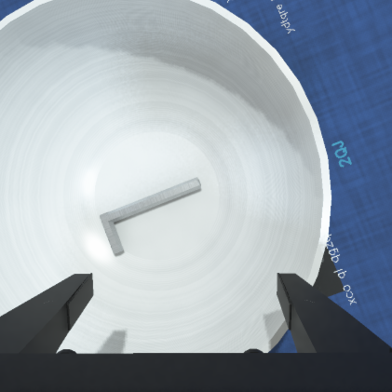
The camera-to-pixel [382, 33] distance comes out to 9.9 inches.
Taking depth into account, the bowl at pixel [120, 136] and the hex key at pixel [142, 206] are 1.7 inches apart.
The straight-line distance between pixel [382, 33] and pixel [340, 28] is 0.9 inches.
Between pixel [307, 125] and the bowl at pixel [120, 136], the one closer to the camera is pixel [307, 125].
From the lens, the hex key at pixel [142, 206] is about 10.5 inches away.
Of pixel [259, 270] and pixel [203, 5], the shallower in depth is pixel [203, 5].
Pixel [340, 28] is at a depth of 10.1 inches.
